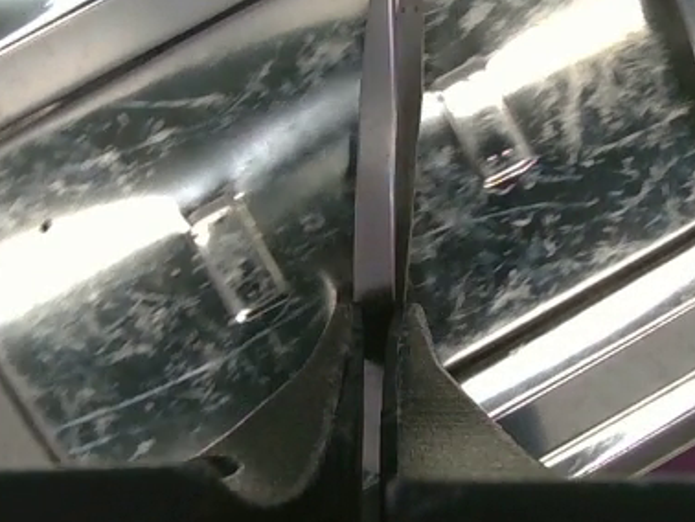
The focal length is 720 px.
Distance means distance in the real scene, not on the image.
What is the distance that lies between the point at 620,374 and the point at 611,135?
5.4cm

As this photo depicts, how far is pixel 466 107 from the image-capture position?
15.0cm

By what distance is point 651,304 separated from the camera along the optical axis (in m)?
0.157

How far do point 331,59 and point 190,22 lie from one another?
0.030 metres

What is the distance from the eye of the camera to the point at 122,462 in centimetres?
16.8

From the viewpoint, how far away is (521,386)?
16.0 centimetres

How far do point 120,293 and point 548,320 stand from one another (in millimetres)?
93

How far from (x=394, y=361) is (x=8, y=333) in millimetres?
92

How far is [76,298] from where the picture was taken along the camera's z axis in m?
0.158

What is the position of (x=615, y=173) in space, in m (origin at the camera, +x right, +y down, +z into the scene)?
(0.059, -0.019, 0.152)

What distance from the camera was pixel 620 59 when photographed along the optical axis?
14.8 centimetres

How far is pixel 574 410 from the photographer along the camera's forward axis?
16.1cm

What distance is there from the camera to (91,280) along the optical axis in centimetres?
15.7

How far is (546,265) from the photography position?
0.156 meters

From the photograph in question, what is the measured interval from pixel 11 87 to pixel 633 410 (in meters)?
0.151

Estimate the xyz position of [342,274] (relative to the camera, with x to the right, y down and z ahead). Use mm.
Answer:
(-1, 3, 157)

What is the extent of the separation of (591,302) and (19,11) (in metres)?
0.135

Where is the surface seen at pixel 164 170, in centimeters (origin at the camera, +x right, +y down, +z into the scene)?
(-3.8, -1.9, 15.3)
